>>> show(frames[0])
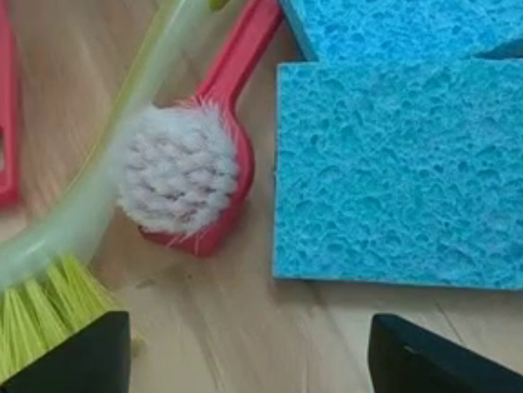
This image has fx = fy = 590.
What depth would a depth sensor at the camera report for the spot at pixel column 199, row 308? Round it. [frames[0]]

20 cm

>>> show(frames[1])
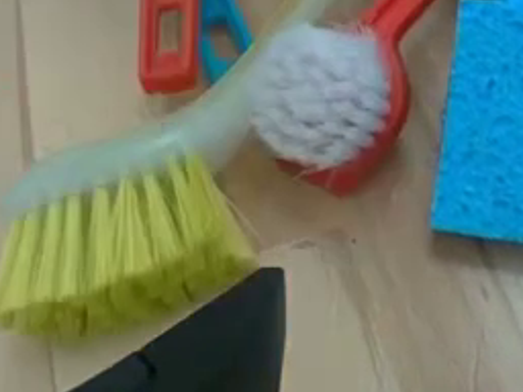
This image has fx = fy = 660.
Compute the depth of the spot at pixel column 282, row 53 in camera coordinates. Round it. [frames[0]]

23 cm

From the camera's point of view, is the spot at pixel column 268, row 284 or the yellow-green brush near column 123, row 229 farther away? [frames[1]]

the yellow-green brush near column 123, row 229

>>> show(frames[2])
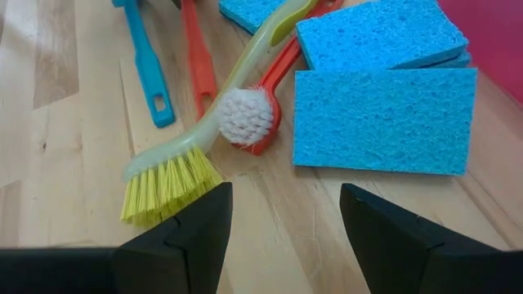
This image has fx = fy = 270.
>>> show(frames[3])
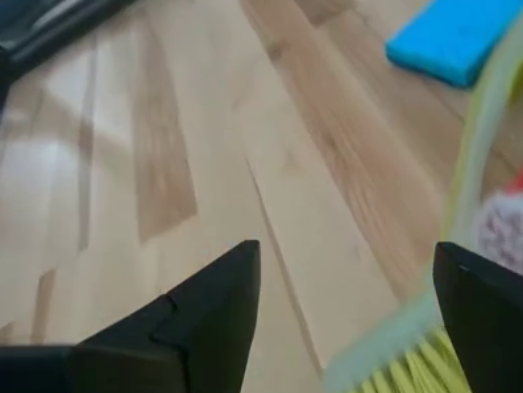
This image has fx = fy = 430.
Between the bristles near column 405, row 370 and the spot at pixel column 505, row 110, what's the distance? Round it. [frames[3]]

13 cm

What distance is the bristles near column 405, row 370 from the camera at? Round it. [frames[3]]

15 cm

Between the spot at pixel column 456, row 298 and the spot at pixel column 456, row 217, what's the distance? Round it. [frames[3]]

9 cm

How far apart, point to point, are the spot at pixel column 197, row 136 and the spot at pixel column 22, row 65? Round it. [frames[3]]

41 cm

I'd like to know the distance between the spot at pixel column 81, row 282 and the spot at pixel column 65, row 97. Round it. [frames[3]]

28 cm

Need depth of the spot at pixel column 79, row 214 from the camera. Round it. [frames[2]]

22 cm

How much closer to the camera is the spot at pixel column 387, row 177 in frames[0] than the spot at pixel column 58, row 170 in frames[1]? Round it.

4 cm

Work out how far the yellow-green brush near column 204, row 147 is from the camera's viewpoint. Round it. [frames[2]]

18 cm

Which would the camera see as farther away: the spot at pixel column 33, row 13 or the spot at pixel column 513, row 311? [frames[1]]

the spot at pixel column 33, row 13

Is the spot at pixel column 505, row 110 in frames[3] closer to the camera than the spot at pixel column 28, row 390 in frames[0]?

no

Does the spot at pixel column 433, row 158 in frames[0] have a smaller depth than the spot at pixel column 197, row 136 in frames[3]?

yes

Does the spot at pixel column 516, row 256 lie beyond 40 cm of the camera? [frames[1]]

no

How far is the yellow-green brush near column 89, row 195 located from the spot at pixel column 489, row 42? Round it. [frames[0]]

13 cm

